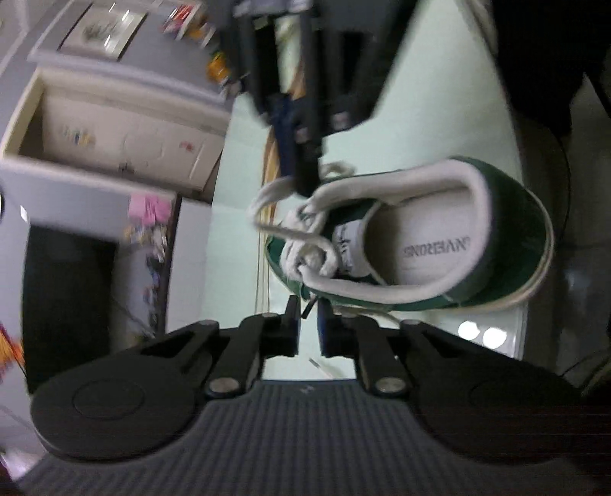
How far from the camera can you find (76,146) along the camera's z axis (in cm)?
201.8

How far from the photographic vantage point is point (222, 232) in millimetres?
668

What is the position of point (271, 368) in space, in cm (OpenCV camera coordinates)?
(-5.6, 19.7, 39.9)

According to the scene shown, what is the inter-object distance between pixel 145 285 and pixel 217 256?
1.477m

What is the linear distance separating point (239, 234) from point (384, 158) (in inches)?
14.43

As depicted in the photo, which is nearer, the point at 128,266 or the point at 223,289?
the point at 223,289

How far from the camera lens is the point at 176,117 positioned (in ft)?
7.159

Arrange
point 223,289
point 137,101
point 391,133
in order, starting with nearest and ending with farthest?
point 391,133
point 223,289
point 137,101

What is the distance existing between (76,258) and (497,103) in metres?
2.077

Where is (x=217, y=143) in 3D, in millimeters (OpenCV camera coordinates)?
(-871, -913, 2534)

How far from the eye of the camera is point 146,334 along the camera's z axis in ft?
5.776

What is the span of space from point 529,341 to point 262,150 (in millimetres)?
542

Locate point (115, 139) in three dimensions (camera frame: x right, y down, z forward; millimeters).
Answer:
(-1847, -949, 2150)

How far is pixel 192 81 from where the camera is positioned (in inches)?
82.10

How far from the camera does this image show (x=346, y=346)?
0.307 feet

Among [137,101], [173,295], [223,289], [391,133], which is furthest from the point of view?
[137,101]

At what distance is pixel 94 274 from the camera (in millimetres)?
1472

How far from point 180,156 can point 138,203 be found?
1.063m

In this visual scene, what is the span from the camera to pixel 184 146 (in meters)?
2.456

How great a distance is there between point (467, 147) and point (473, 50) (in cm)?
11.4

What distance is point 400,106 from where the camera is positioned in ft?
0.916

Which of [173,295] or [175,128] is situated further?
[175,128]
